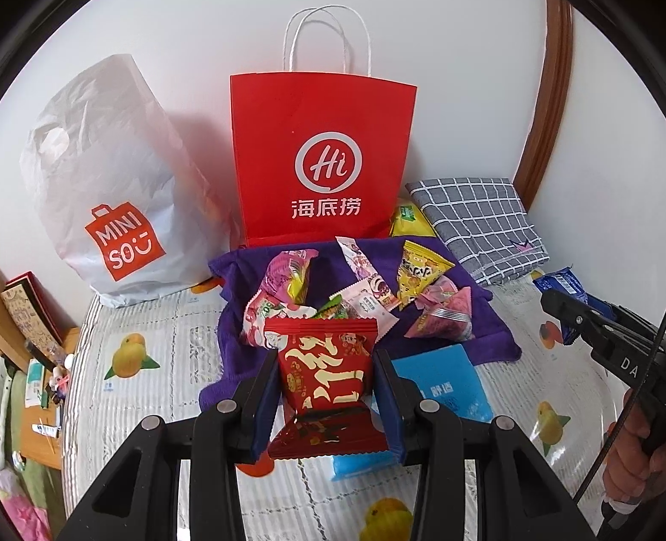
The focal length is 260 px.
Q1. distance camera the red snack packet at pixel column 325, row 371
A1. About 100 millimetres.

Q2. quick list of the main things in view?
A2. shopping bags, snack packets, purple cloth, blue packs, checked fabric item, grippers, a hand

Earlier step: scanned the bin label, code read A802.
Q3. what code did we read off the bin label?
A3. The bin label code was A802.

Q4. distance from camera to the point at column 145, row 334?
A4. Looks like 270 millimetres.

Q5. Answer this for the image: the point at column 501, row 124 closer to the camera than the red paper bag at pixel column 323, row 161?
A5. No.

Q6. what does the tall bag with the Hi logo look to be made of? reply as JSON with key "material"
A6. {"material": "paper"}

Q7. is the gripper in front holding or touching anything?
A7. Yes, it has a shiny red snack packet between its jaws.

